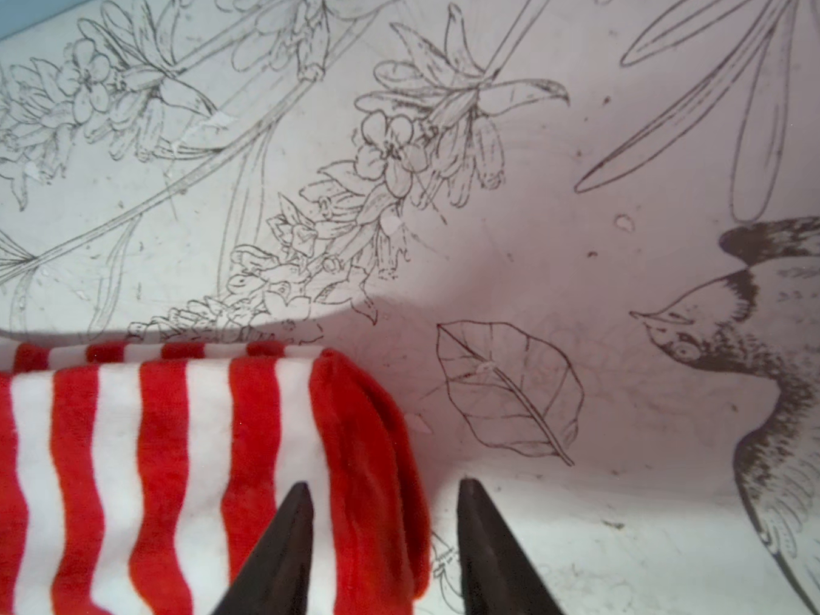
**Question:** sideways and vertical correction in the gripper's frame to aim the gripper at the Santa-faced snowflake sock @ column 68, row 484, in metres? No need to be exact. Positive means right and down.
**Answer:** [-0.11, 0.03]

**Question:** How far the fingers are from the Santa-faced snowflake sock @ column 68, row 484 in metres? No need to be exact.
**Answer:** 0.11

